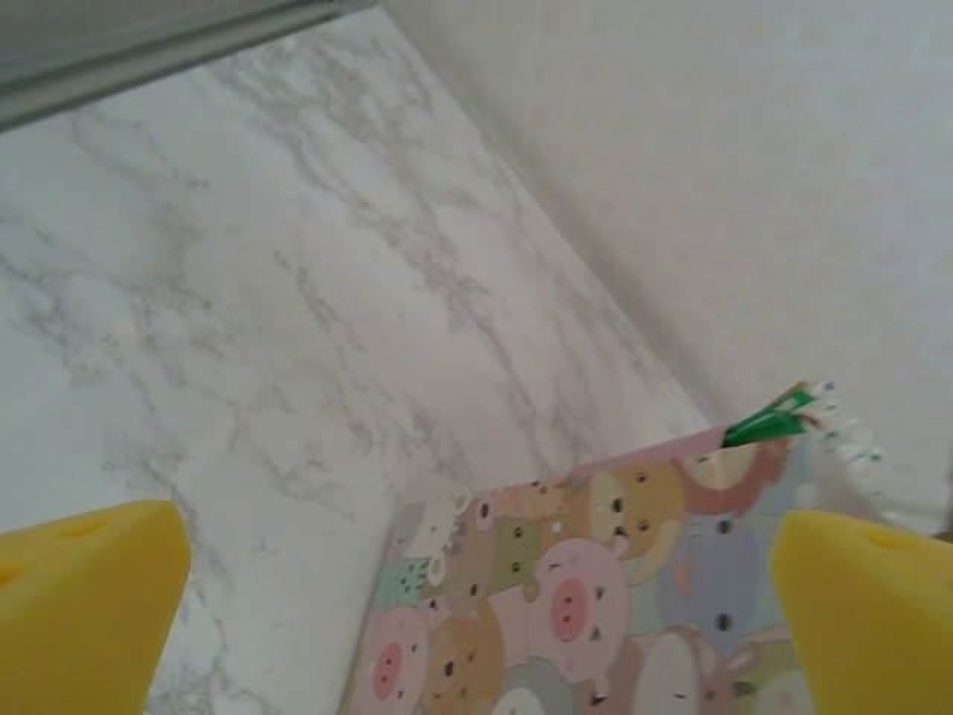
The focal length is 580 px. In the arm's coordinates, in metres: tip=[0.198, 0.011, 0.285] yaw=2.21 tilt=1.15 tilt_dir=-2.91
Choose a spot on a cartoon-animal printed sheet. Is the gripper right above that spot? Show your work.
Cartoon-animal printed sheet: at (606, 589)
Spot straight below the gripper: (109, 613)
Offset right in the picture ≈ 0.146 m
Offset up in the picture ≈ 0.010 m
Picture right, in the arm's axes = (cos(yaw), sin(yaw)) = (cos(2.21), sin(2.21)) = (-0.597, 0.803)
Picture up, in the arm's axes = (-sin(yaw), cos(yaw)) = (-0.803, -0.597)
Move = offset right × picture right + offset up × picture up = 0.146 × (-0.597, 0.803) + 0.010 × (-0.803, -0.597) = (-0.095, 0.111) m
Target = tip + move = (0.198, 0.011) + (-0.095, 0.111) = (0.103, 0.122) m
Distance to move = √((-0.095)² + 0.111²) = 0.146 m
Lined up (within 0.02 m)? 0.146 ≥ 0.02, so no
